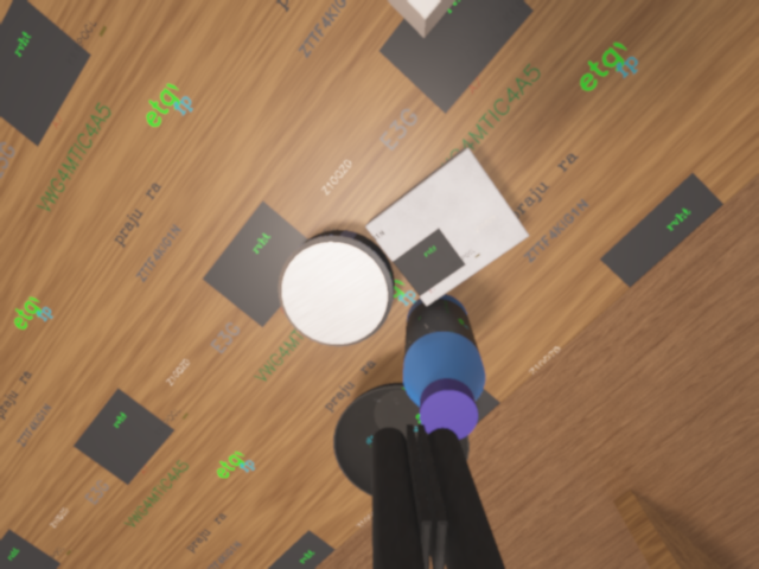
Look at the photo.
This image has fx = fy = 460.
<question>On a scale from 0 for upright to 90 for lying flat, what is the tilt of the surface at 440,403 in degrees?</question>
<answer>90</answer>
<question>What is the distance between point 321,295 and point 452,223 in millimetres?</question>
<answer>106</answer>
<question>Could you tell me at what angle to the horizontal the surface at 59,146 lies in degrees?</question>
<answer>0</answer>
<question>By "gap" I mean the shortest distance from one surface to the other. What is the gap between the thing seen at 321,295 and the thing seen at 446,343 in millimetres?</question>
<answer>16</answer>
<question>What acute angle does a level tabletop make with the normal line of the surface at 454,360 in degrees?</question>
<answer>24</answer>
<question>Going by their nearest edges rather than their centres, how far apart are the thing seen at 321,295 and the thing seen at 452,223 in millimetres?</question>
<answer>6</answer>
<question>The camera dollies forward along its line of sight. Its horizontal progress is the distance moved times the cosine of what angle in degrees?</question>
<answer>73</answer>
